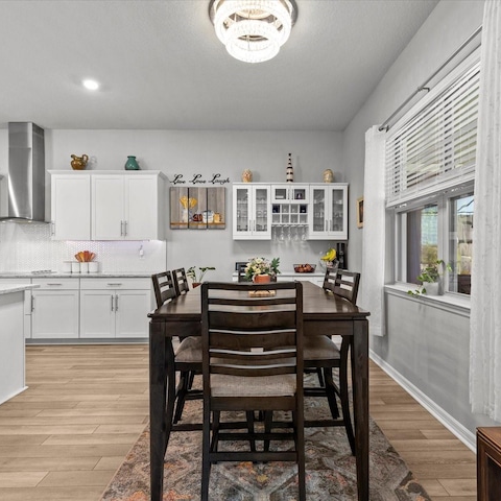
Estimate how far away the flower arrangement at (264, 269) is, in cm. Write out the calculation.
Edges: (244, 270), (279, 270)
True size ~ 23.3 cm
Size in the image = 279 - 244 = 35 px
Focal length ~ 390 px
Depth = focal length * true size / size in the image = 390 * 23.3 / 35 = 259.6 cm
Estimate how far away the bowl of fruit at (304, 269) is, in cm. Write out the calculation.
Edges: (293, 268), (315, 268)
True size ~ 29.5 cm
Size in the image = 315 - 293 = 22 px
Depth = focal length * true size / size in the image = 390 * 29.5 / 22 = 523.0 cm
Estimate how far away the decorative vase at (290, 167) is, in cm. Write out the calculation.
Edges: (289, 153), (289, 182)
True size ~ 40.3 cm
Size in the image = 182 - 153 = 29 px
Depth = focal length * true size / size in the image = 390 * 40.3 / 29 = 542.0 cm
